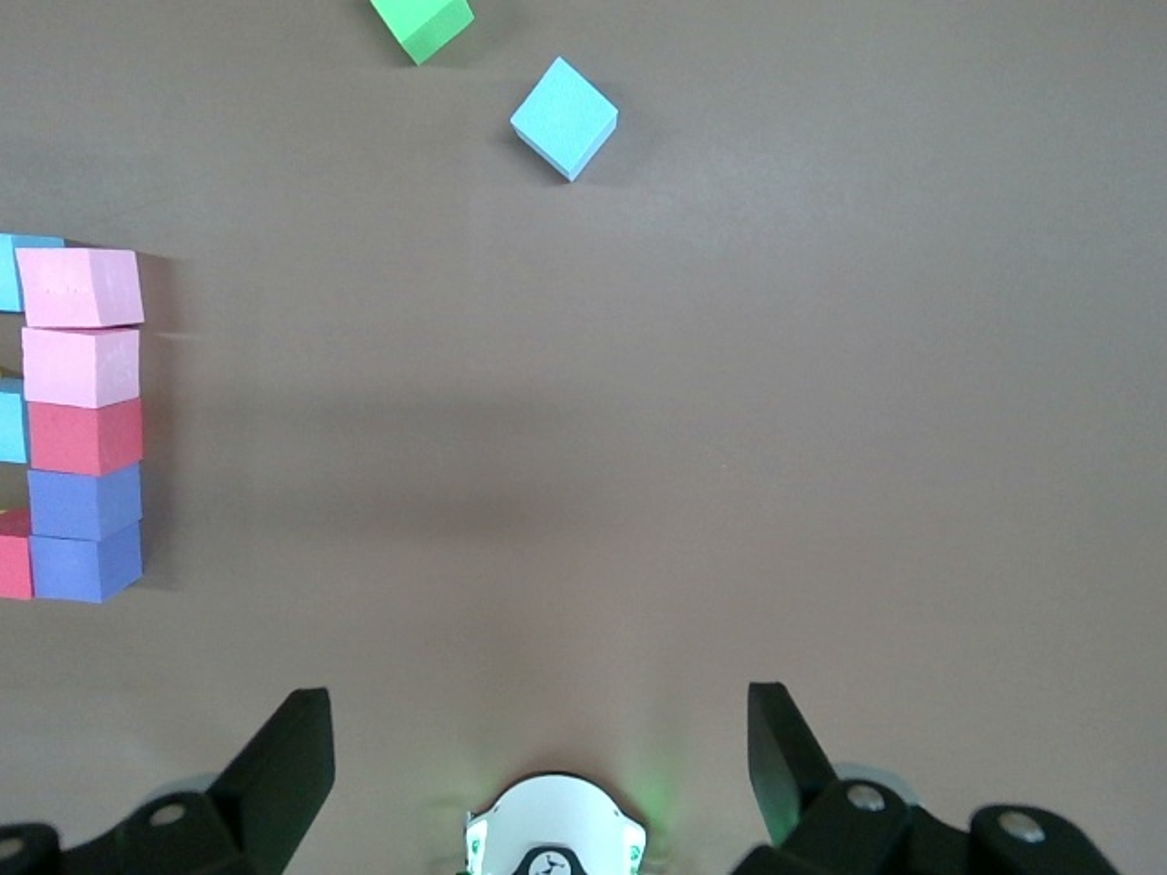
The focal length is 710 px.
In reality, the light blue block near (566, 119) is 6.5cm wide.
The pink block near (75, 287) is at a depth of 56.5cm.
